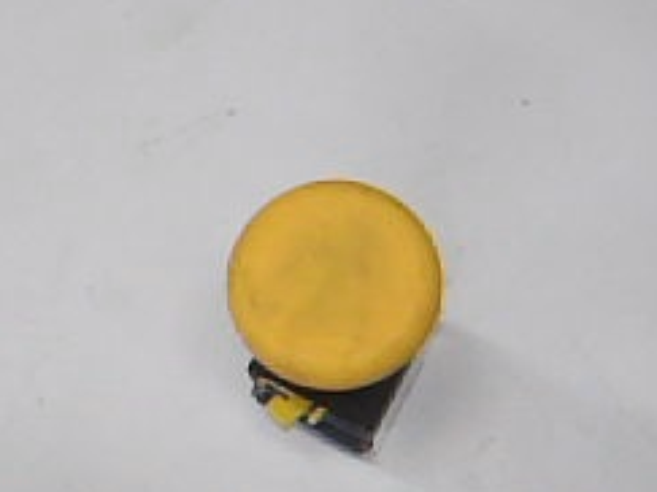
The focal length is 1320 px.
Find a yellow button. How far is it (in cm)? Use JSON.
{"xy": [333, 266], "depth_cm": 23.5}
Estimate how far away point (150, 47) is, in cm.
33.3
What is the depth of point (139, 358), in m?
0.31
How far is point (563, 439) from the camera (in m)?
0.30
